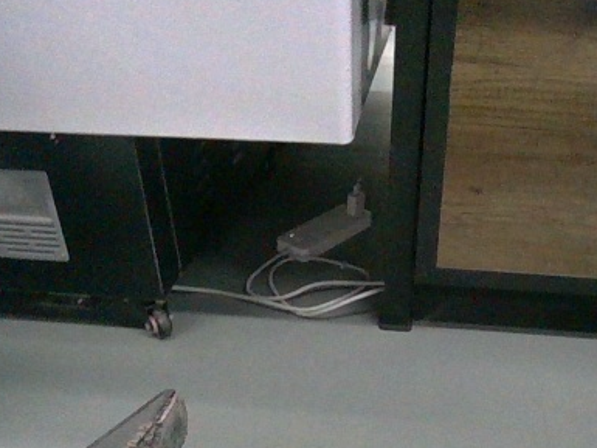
Is the surface at (42, 216) nearer the camera than the surface at (464, 143) is? Return a boolean.
=> false
What's the 3D distance the caster at (157, 320) to the surface at (586, 141)? (Unit: cm)
=> I get 68.5 cm.
how about the caster at (157, 320), is it farther than 63 cm from the camera
Return a boolean.
=> true
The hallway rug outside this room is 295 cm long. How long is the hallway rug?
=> 295 cm
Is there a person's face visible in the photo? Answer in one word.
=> No
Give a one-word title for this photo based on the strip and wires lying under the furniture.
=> Cables
Has the surface at (464, 5) got more than 38 cm of space between it and the camera? Return a boolean.
=> true
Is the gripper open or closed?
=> can't tell from this view
